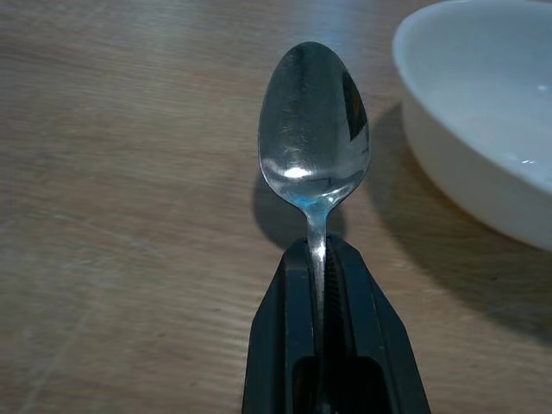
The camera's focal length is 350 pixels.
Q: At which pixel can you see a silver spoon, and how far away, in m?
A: (313, 129), 0.12m
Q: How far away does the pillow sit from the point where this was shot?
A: Pillow not found
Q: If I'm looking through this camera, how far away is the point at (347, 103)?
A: 0.12m
